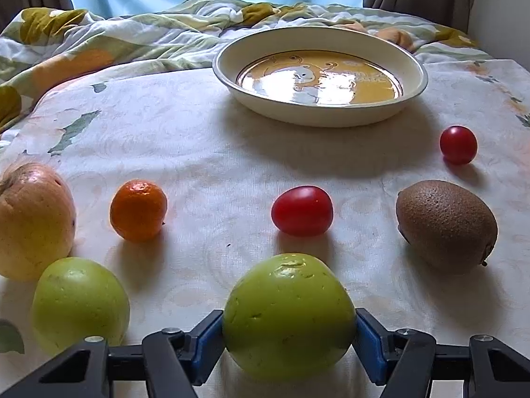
Imagine showing someone this image flipped left-to-right; which object would they see farther right, the small mandarin at (138, 210) or the green apple at (289, 314)?
Answer:
the small mandarin
Taking the top-left corner as the origin, which would have the minimum y pixel coordinate, the small mandarin at (138, 210) or the green apple at (289, 314)?
Answer:
the small mandarin
To approach the yellow-red apple at (26, 220) from the side away from the kiwi at (446, 223), do I come in from the right or left, in the camera view?
Answer:
left
Suppose you trimmed away the left half of the picture. Would most of the kiwi at (446, 223) remain?
Answer:
yes
Which piece, left or right, would the green apple at (289, 314) land in if the picture were sliced top to bottom at a point between the green apple at (289, 314) and the small mandarin at (138, 210)?
Answer:
right
